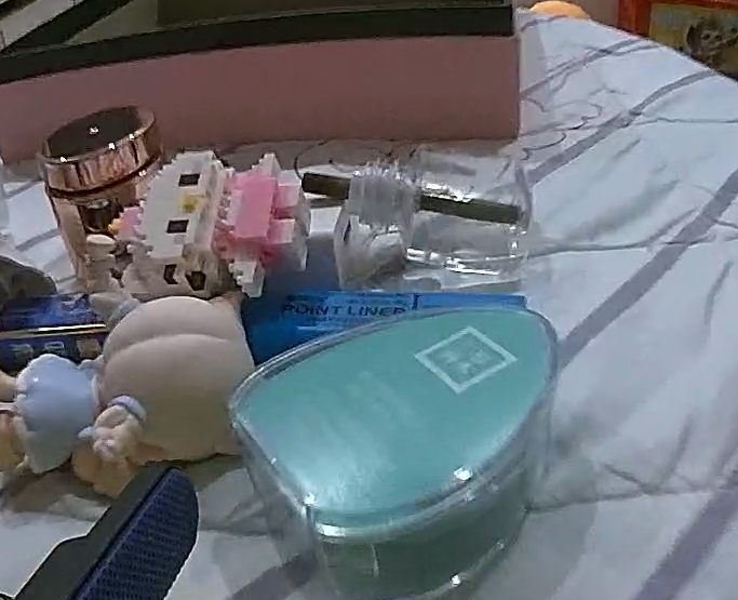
(1) Checking: how far is the surface at (x=485, y=48) from my camera right now?
Solution: The camera is 254 mm from the surface at (x=485, y=48).
(2) Checking: how far is the surface at (x=659, y=562) from my camera right now?
Solution: The camera is 117 mm from the surface at (x=659, y=562).
(3) Checking: how far is the surface at (x=205, y=279) from my camera right now?
Solution: The camera is 173 mm from the surface at (x=205, y=279).
